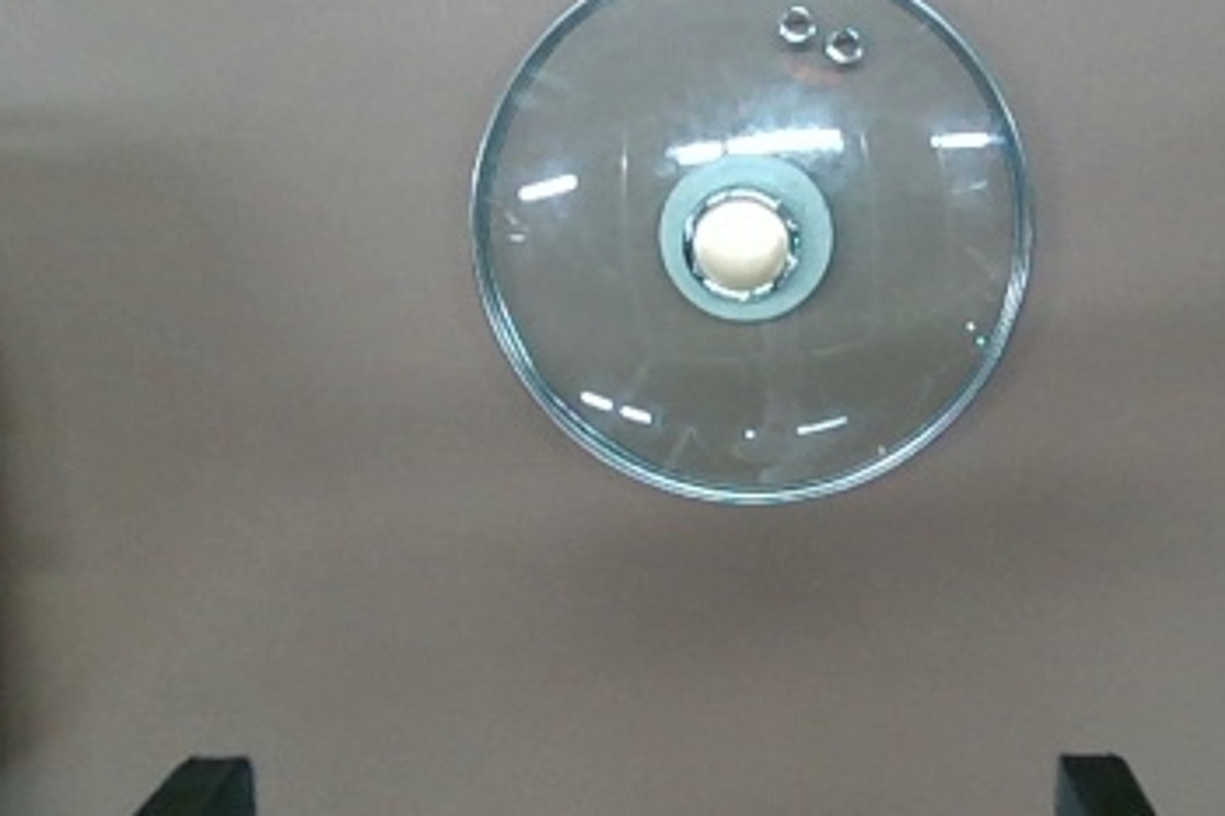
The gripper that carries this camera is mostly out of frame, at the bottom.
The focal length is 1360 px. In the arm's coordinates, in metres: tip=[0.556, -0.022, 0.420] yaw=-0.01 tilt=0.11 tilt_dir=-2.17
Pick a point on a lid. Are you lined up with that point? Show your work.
Lid: pixel (754, 222)
Going straight down, the gripper lands at: (776, 261)
Offset right in the picture: about -0.008 m
Offset up in the picture: about 0.016 m
Picture right, in the arm's axes = (cos(yaw), sin(yaw)) = (cos(-0.01), sin(-0.01)) = (1.000, -0.010)
Picture up, in the arm's axes = (-sin(yaw), cos(yaw)) = (0.010, 1.000)
Move = offset right * picture right + offset up * picture up = -0.008 * (1.000, -0.010) + 0.016 * (0.010, 1.000) = (-0.008, 0.016) m
Goal = tip + move = (0.556, -0.022) + (-0.008, 0.016) = (0.548, -0.006) m
Length of the move = sqrt((-0.008)^2 + 0.016^2) = 0.018 m
Lined up (within 0.02 m)? 0.018 < 0.02, so yes
